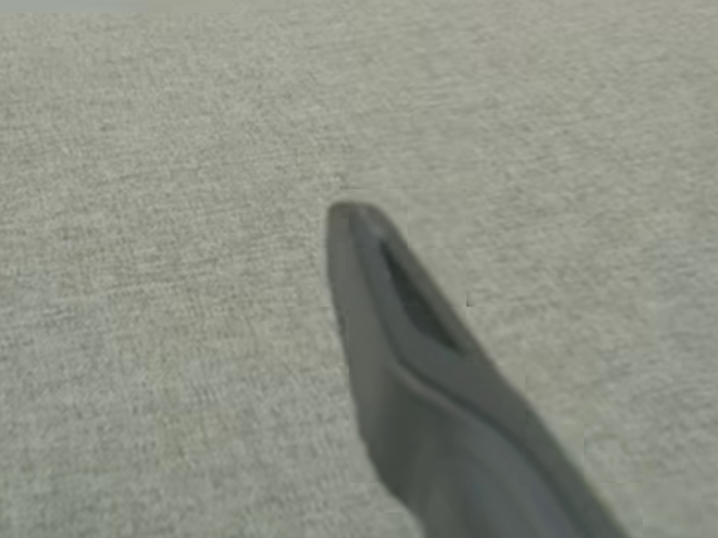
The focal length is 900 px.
[request] How far from the camera would you say the surface at (551, 173) is? Tell me briefly.
[reply] It's 21.4 cm away.
[request] What's the range from the camera to the surface at (136, 239)? Tell me briefly.
[reply] Maybe 17.8 cm.
[request] In three-dimensional space, how far apart are the surface at (48, 30) and the surface at (136, 239)? Tell me briefly.
[reply] I'd say 11.0 cm.
[request] How far is the surface at (48, 30) from me, looking through this camera? Tell me briefly.
[reply] Roughly 25.2 cm from the viewpoint.
[request] Compare the depth of the surface at (373, 336) and the surface at (235, 122). Which is farther? Tell me briefly.
[reply] The surface at (235, 122), it's more distant.
[request] From where this photo was taken, how far away is the surface at (628, 100)? Tell me briefly.
[reply] The surface at (628, 100) sits about 24.2 cm away.
